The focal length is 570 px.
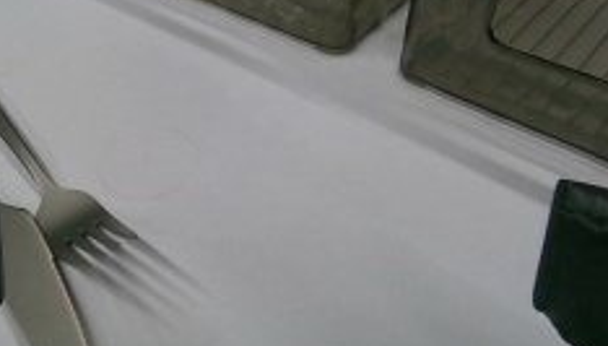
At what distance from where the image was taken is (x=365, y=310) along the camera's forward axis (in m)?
0.176

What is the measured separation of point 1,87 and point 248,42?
12.0cm

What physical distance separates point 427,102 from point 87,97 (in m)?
0.147

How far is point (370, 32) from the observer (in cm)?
27.6

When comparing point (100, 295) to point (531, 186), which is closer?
point (100, 295)

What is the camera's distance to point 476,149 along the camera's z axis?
0.225m

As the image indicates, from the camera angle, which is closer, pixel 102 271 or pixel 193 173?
pixel 102 271

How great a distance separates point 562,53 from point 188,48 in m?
0.168

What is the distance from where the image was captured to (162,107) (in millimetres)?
237

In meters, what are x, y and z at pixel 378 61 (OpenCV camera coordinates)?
(0.032, -0.051, 0.262)

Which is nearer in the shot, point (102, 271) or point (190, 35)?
point (102, 271)

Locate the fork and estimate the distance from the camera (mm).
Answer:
(50, 191), 202 mm

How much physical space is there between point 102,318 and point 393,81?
0.507 feet

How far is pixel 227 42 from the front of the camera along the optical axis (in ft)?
0.889

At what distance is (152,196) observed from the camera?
203mm

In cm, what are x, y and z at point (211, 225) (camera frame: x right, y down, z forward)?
(-3.2, 1.8, 19.5)

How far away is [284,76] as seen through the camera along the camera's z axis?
25.4 centimetres

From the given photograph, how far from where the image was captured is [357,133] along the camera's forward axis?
229 mm
